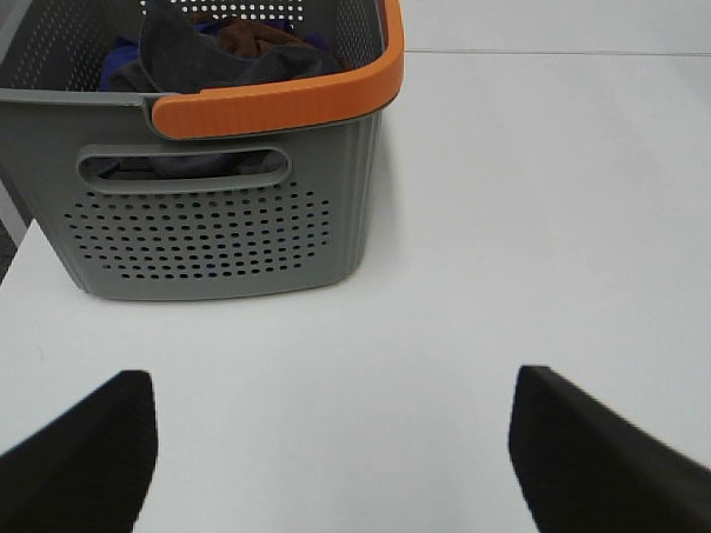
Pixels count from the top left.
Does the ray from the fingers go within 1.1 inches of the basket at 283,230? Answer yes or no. no
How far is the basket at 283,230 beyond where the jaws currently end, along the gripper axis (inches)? 10.8
